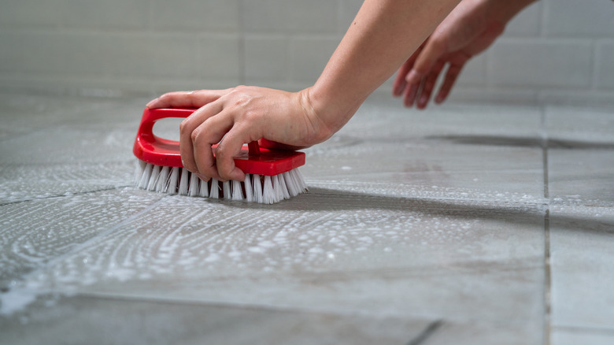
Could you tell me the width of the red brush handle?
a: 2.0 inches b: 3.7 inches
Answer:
a
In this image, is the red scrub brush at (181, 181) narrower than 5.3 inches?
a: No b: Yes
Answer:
b
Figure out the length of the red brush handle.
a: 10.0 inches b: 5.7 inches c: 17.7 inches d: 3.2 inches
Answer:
b
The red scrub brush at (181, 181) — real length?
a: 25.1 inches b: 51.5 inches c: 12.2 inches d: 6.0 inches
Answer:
d
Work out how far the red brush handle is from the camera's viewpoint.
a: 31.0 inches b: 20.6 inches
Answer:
a
